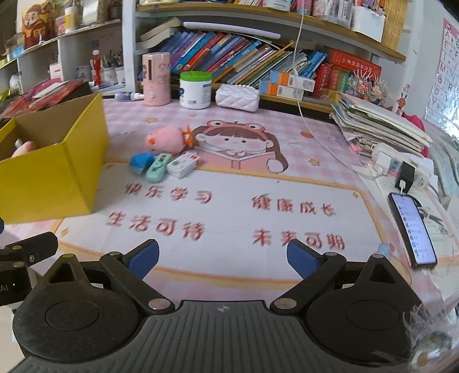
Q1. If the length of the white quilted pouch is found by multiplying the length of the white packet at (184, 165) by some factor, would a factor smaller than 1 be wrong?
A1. Yes

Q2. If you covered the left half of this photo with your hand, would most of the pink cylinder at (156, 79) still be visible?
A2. No

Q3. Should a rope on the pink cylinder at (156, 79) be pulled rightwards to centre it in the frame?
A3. Yes

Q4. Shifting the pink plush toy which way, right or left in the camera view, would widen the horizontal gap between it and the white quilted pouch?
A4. Left

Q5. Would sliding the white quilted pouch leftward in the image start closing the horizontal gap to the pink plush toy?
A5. Yes

